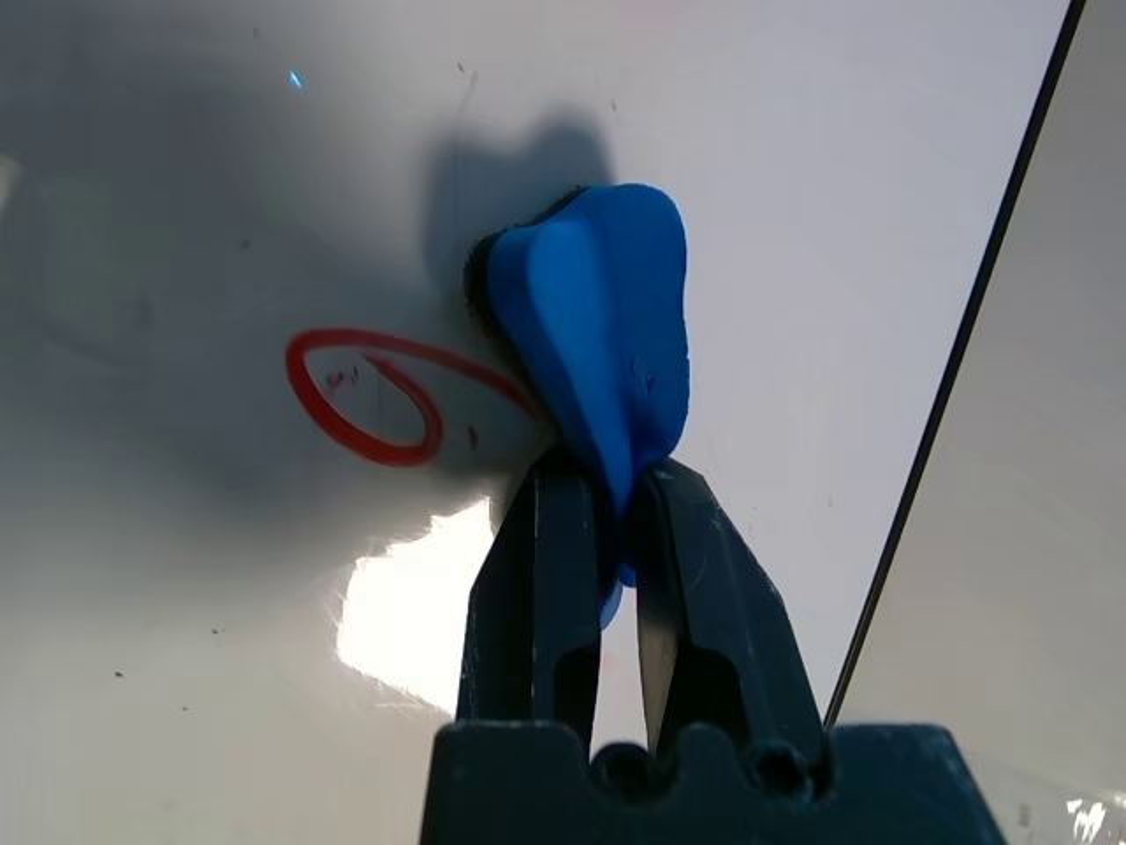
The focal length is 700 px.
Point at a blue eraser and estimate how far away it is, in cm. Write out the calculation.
Location: (607, 315)
Edge pixels: (547, 212), (685, 421)
Apparent size = √((685 − 547)² + (421 − 212)²) = 250 px
Actual size ≈ 4.2 cm
Distance = focal length × actual size ÷ apparent size = 700 × 4.2 ÷ 250 = 11.8 cm
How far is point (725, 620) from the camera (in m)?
0.084
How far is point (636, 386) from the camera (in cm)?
11.3
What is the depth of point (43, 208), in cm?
9.1
